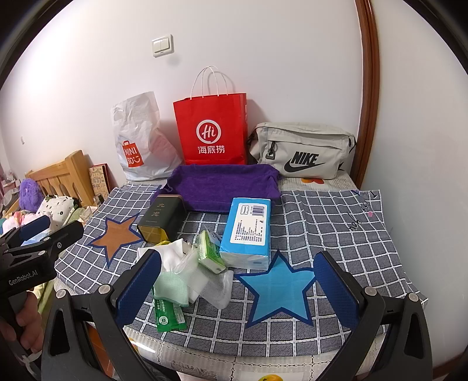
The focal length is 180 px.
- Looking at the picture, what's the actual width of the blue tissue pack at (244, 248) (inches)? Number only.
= 4
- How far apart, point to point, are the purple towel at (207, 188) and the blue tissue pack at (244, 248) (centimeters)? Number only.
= 30
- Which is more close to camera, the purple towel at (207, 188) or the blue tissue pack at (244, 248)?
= blue tissue pack
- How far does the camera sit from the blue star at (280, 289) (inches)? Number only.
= 12
